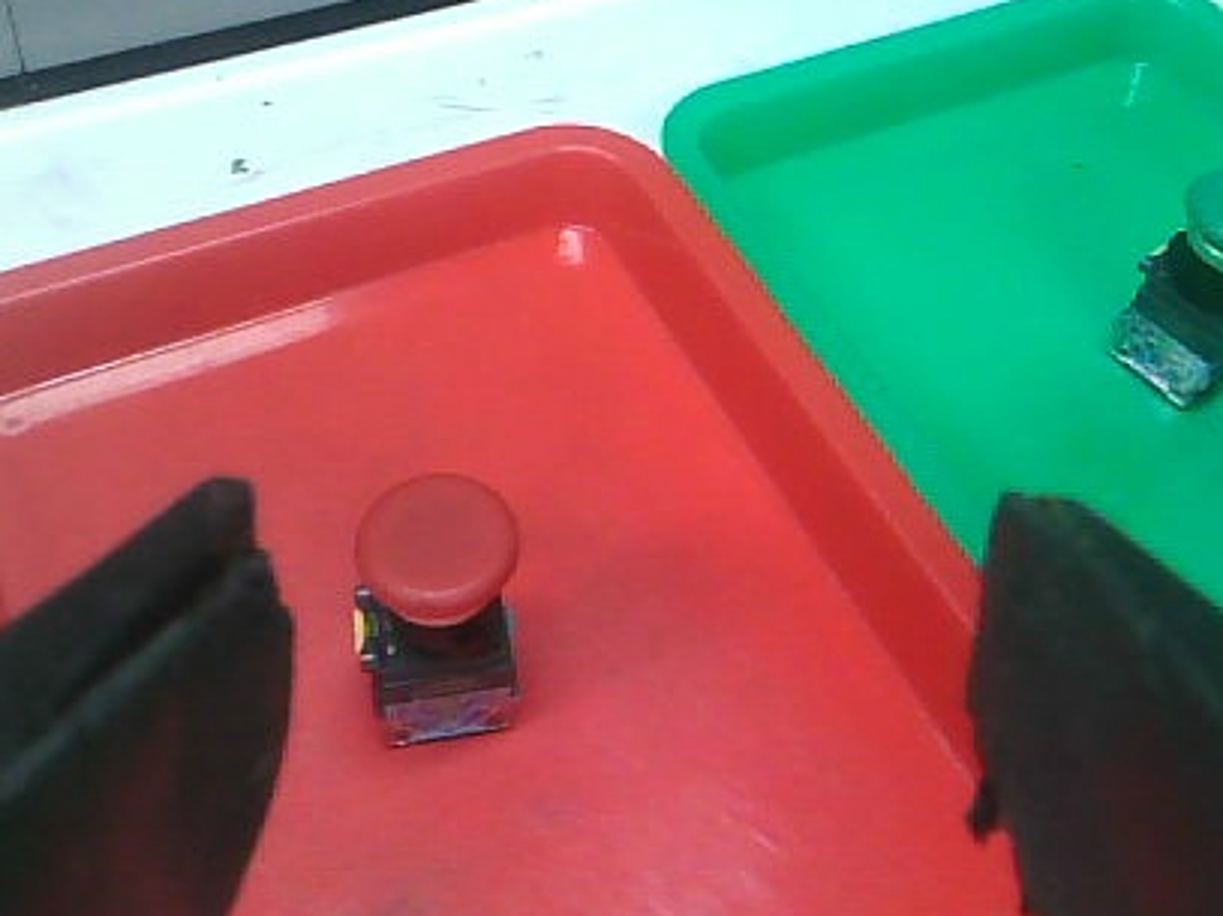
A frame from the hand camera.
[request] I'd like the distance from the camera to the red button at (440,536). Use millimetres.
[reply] 344 mm
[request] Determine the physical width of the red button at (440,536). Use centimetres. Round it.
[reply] 4 cm
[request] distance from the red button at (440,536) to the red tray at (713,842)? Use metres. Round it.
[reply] 0.11 m
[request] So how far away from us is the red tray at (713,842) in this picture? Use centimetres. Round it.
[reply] 38 cm
